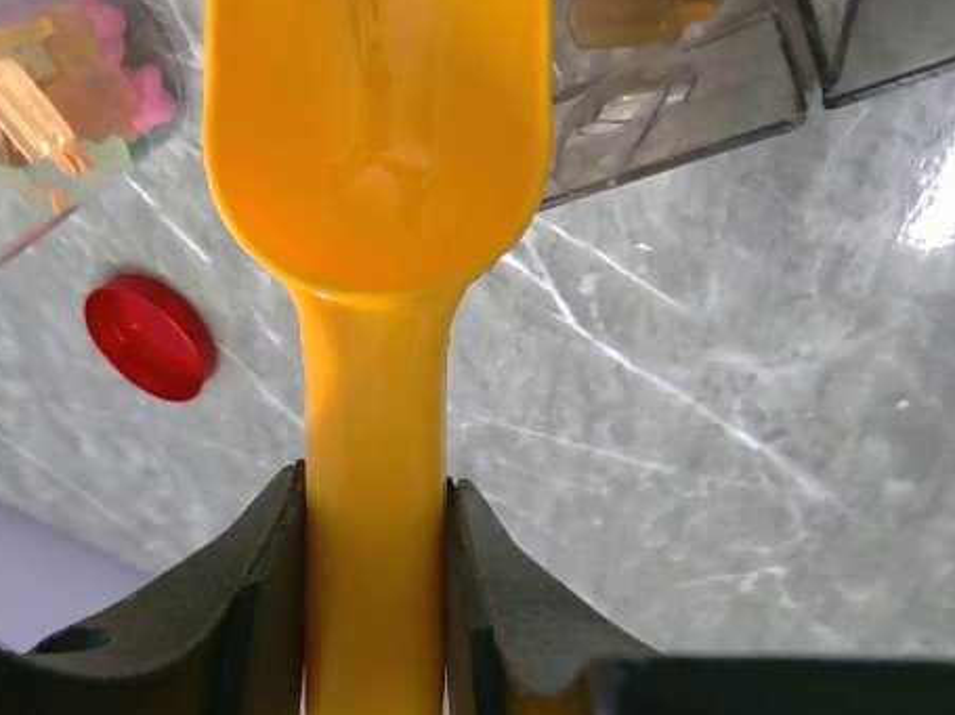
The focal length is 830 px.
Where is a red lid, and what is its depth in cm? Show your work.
Position in the image: (143, 326)
Opposite edges: (102, 286), (202, 385)
Apparent size = √((202 - 102)² + (385 - 286)²) = 141 px
Real size ≈ 6.1 cm
Distance = focal length · real size / apparent size = 830 · 6.1 / 141 = 35.9 cm
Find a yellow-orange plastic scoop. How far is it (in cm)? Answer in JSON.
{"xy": [376, 13], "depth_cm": 11.8}
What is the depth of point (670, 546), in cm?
32.7
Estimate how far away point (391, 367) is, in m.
0.127
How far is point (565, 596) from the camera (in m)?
0.093
